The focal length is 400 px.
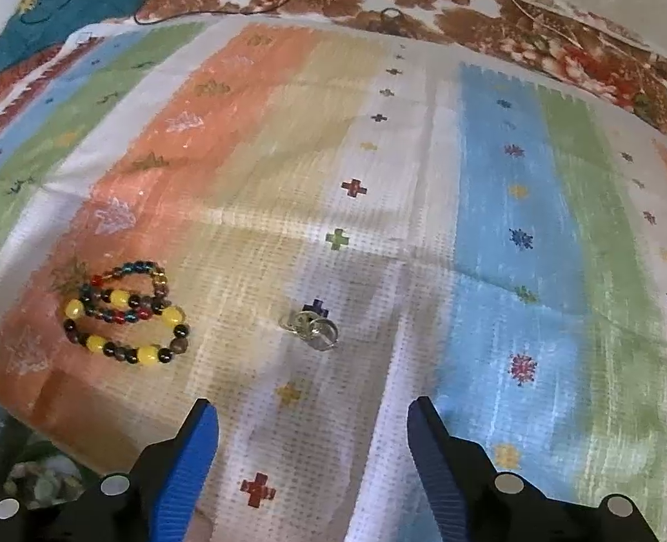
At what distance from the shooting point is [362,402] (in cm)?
21.8

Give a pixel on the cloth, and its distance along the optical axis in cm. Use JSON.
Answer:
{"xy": [514, 200], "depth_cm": 32.5}

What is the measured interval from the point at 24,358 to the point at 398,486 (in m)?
0.27

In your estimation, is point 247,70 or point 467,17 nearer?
point 247,70

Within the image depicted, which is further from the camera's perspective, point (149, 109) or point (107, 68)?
point (107, 68)

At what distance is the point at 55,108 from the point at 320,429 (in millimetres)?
528

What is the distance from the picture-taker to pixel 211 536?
170 mm

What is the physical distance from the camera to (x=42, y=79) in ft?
1.59

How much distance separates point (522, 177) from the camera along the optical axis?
34.7 centimetres

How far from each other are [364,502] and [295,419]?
6.1 cm

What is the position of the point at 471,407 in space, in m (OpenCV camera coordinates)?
(0.084, 0.080, 0.219)

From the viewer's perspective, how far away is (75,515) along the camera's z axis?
58mm

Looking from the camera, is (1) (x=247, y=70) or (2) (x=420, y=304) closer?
(2) (x=420, y=304)

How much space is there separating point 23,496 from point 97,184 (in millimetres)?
273

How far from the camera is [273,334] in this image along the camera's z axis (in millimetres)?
242

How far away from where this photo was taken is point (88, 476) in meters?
0.17

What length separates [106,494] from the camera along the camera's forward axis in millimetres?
65

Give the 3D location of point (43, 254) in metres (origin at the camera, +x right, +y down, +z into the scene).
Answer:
(-0.243, -0.021, 0.270)
